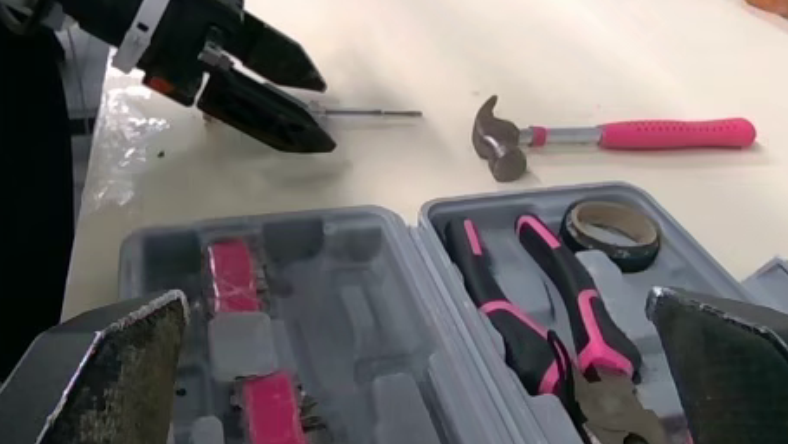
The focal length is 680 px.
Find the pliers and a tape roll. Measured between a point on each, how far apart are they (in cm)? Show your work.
Pliers: pixel (627, 443), depth ≈ 21.7 cm
Tape roll: pixel (589, 226), depth ≈ 30.2 cm
Difference in the image plane ≈ 7.7 cm
Depth difference = 30.2 - 21.7 = 8.5 cm
Total distance = √(difference in the image plane² + depth difference²) = √(7.7² + 8.5²) = 11.5 cm
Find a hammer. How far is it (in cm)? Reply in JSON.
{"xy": [497, 139], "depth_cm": 37.1}
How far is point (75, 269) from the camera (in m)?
0.30
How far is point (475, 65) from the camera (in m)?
0.47
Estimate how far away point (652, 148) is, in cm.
38.7
